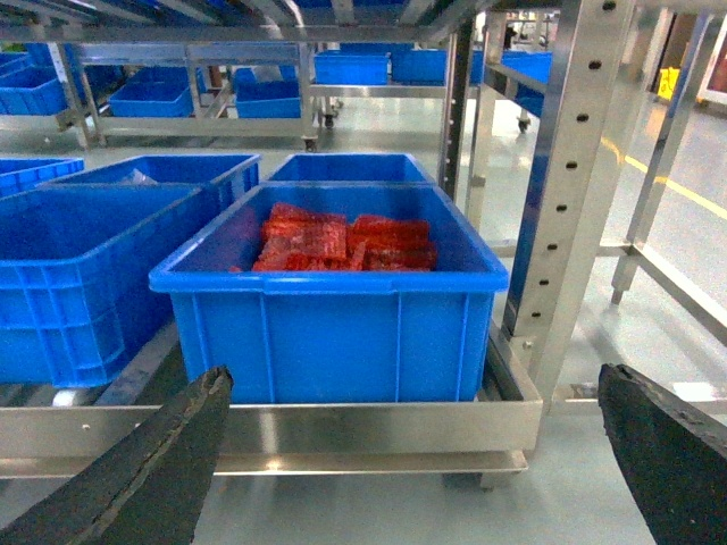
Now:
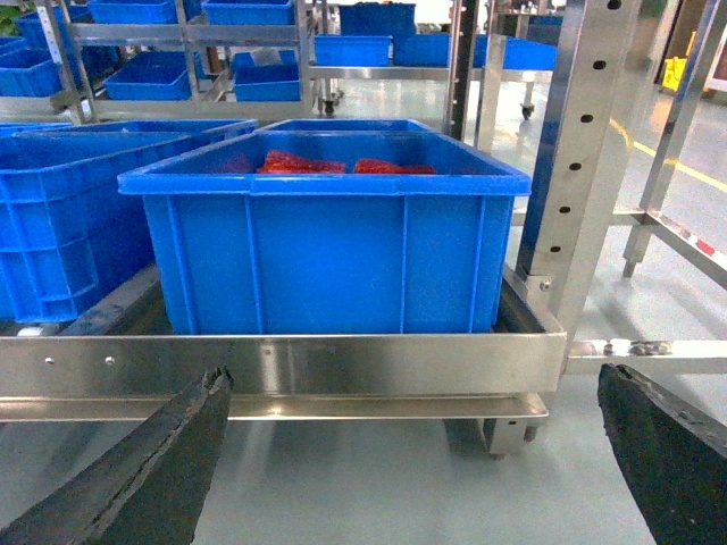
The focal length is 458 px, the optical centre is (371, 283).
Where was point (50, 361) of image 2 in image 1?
[87, 427]
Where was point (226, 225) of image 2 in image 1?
[243, 314]
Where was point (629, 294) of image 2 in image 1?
[617, 322]
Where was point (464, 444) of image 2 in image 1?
[456, 478]
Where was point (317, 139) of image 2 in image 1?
[319, 191]
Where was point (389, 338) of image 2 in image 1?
[384, 407]
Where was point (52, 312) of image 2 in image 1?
[85, 378]
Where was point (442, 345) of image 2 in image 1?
[432, 413]
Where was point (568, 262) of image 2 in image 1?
[548, 326]
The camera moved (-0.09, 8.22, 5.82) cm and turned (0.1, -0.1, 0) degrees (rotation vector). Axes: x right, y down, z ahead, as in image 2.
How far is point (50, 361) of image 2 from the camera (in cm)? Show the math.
Match in image 1: (87, 427)
Lens distortion: small
Without the rotation = (87, 427) rotated by (-0.1, 0.1, 0) degrees = (88, 428)
Parallax in y = 428 - 361 = 67 px
Pixels from centre = 428 - 283 = 145 px
Depth = (focal length · move down - pixels from centre · move ahead) / parallax = (458 · 8.22 - 145 · 5.82) / 67 = (3764.76 - 843.9) / 67 = 2920.86 / 67 = 43.6 cm
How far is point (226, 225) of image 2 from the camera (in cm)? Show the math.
Match in image 1: (243, 314)
Lens distortion: small
Without the rotation = (243, 314) rotated by (-0.1, 0.1, 0) degrees = (244, 315)
Parallax in y = 315 - 225 = 90 px
Pixels from centre = 315 - 283 = 32 px
Depth = (focal length · move down - pixels from centre · move ahead) / parallax = (458 · 8.22 - 32 · 5.82) / 90 = (3764.76 - 186.24) / 90 = 3578.52 / 90 = 39.8 cm
